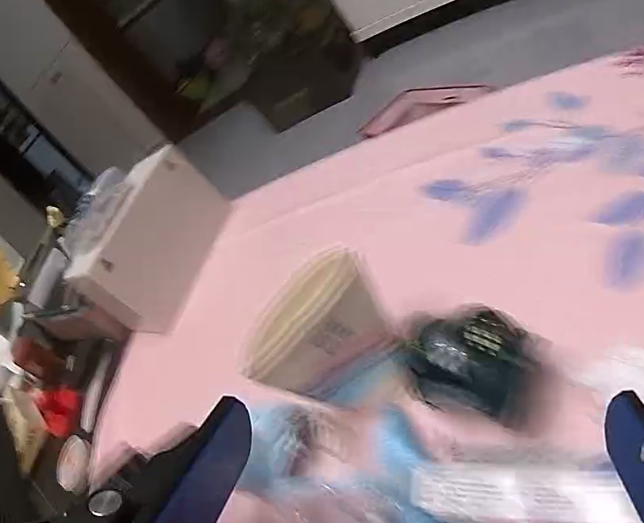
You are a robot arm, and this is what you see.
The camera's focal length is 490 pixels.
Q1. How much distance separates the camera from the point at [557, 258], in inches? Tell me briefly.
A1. The distance between the lens and the point at [557, 258] is 11.1in.

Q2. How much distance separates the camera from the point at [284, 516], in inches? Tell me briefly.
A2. The distance between the lens and the point at [284, 516] is 11.6in.

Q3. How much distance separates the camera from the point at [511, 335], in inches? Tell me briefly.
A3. The distance between the lens and the point at [511, 335] is 9.0in.

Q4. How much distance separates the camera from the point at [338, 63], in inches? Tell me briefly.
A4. The distance between the lens and the point at [338, 63] is 67.7in.

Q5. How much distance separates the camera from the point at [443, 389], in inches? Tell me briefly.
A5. The distance between the lens and the point at [443, 389] is 9.3in.

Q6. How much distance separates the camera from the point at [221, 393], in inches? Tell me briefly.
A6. The distance between the lens and the point at [221, 393] is 16.4in.

